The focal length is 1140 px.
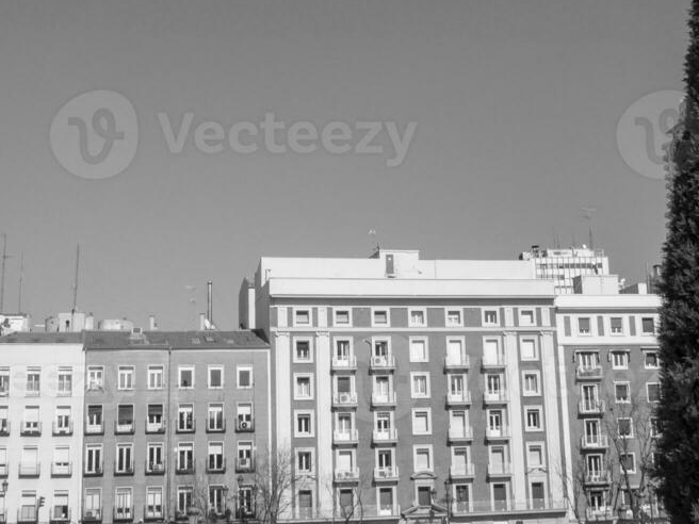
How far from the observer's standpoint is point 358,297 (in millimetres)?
65262

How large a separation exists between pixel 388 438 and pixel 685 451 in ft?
148

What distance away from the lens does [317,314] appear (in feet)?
213

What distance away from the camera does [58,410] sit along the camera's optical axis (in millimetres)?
62068

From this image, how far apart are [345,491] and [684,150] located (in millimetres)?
44885

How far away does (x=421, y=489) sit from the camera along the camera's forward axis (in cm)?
6313

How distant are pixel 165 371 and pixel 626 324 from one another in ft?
89.7

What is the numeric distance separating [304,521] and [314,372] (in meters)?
8.10

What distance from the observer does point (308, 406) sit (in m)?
63.7

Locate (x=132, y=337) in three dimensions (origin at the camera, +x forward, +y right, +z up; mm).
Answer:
(65990, -12433, -4266)

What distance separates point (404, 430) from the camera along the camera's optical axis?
210ft

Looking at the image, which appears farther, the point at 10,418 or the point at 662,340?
the point at 10,418

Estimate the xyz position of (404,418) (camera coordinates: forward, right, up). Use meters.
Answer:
(64.12, 3.06, -8.63)

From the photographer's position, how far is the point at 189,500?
2422 inches

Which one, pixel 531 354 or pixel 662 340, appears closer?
pixel 662 340

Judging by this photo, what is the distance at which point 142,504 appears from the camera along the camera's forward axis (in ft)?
202

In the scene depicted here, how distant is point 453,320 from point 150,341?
17321mm

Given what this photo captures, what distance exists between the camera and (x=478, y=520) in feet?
206

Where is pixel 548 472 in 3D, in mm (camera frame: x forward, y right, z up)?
(64867, 11161, -11751)

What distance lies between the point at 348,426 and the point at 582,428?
13958 mm
